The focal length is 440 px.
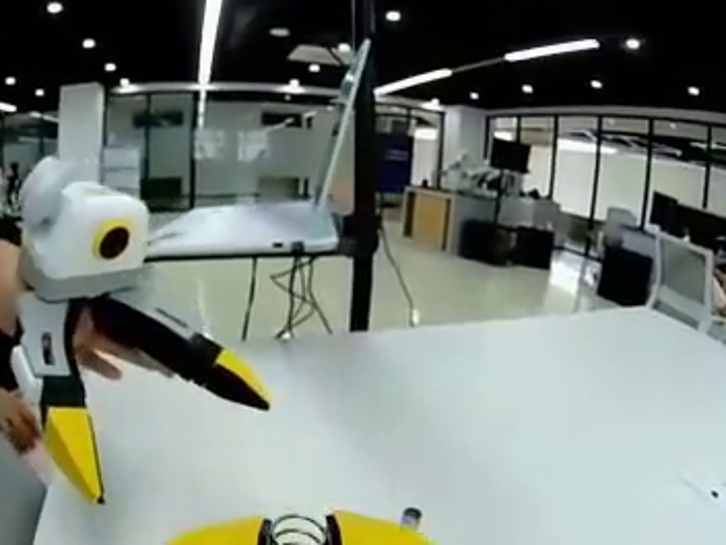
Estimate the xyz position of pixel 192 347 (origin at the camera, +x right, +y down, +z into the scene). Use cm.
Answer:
(-11.1, 4.9, 27.0)

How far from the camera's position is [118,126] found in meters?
4.978

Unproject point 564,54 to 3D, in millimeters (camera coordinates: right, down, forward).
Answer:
(2570, -2700, 4521)

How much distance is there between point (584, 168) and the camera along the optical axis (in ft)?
18.203

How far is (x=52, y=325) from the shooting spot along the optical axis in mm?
197

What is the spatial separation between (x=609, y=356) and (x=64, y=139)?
6.177 meters

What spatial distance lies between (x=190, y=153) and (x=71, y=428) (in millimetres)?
5803

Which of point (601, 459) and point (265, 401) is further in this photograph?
point (601, 459)

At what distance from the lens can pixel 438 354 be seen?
1.976 feet

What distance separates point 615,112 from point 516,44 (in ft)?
6.101

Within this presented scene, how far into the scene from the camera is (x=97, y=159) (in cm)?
487.3

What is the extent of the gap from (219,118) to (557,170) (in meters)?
4.732

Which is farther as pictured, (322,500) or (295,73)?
(295,73)

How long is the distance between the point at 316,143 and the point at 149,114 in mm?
2271

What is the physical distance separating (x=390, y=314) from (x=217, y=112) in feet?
12.536

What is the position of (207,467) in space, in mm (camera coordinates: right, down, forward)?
(-126, 161, 320)

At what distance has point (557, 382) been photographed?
0.538m

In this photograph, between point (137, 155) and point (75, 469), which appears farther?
point (137, 155)

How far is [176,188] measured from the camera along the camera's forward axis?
17.468ft

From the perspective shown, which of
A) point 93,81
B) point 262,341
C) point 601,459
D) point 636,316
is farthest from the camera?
point 93,81

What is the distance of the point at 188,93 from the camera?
202.70 inches

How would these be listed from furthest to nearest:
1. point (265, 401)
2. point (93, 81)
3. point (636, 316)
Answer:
point (93, 81), point (636, 316), point (265, 401)

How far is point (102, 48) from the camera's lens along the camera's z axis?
413.7cm
